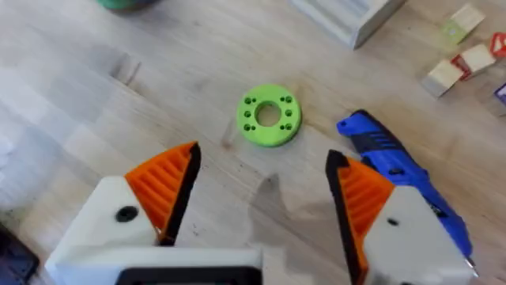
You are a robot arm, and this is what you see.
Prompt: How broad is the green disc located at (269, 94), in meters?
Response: Roughly 0.089m.

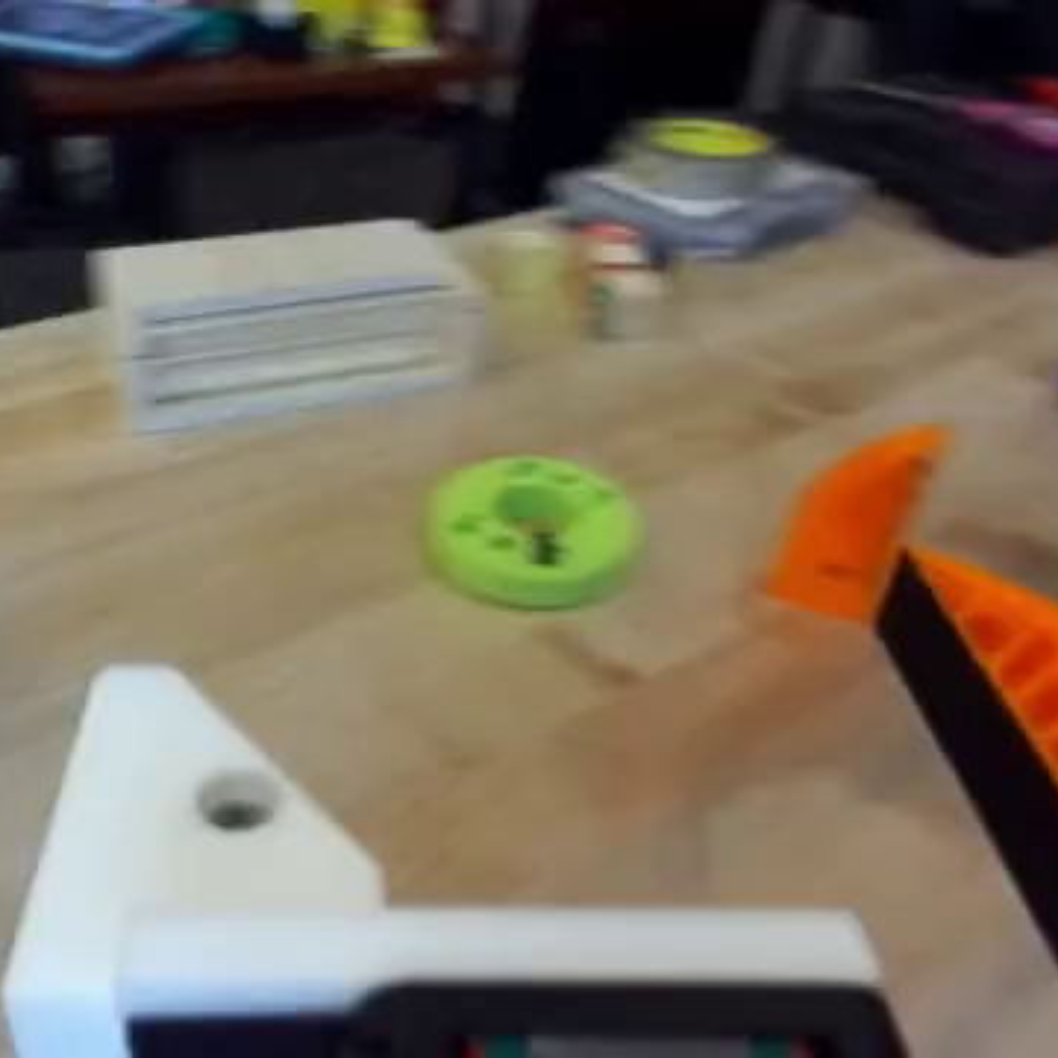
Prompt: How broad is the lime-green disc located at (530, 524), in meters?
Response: Roughly 0.089m.

